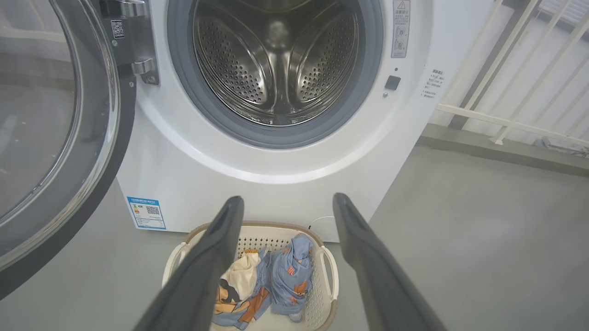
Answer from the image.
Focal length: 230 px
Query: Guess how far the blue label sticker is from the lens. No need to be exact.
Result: 0.50 m
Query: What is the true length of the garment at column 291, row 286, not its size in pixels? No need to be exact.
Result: 0.14 m
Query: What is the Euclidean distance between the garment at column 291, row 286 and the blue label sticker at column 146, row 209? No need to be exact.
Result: 0.36 m
